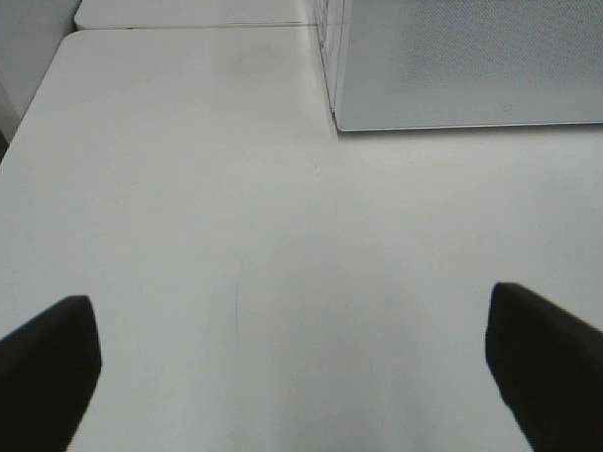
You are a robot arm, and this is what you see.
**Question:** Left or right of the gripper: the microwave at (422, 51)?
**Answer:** right

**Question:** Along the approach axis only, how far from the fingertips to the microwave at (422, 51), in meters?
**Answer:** 0.375 meters

